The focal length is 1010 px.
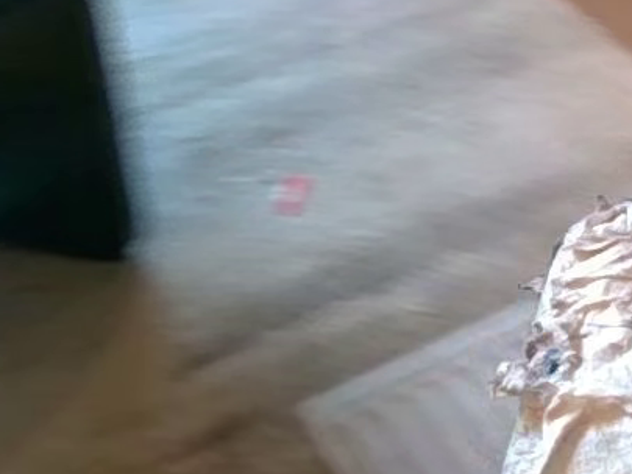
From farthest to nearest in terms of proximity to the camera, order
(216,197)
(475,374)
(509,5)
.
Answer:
(509,5) > (216,197) > (475,374)

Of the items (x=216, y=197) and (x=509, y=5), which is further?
(x=509, y=5)

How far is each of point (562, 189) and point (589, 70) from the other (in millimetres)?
263

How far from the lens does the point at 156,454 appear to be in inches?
38.86

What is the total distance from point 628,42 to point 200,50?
0.60 meters

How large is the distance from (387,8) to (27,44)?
0.69m

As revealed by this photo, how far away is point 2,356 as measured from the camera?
1.12 meters

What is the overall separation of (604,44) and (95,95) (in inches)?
28.65

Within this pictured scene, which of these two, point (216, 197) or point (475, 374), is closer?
point (475, 374)

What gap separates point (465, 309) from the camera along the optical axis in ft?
3.46

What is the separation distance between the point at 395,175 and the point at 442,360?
31.1 cm

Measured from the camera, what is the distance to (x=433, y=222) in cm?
116.7

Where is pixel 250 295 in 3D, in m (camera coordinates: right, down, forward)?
(-0.065, 0.064, 1.125)

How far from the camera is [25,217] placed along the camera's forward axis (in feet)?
3.90

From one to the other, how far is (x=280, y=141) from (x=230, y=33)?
28.3cm

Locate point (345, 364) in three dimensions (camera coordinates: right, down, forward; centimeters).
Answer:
(3.1, 12.8, 102.8)

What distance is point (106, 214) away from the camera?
114.1 cm

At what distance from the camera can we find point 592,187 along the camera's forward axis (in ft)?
3.87

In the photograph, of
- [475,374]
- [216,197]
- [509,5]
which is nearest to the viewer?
[475,374]

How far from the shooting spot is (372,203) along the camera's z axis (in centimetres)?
120.7

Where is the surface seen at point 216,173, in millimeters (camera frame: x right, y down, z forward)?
(-113, -74, 1291)

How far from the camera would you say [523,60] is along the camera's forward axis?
1.40 meters
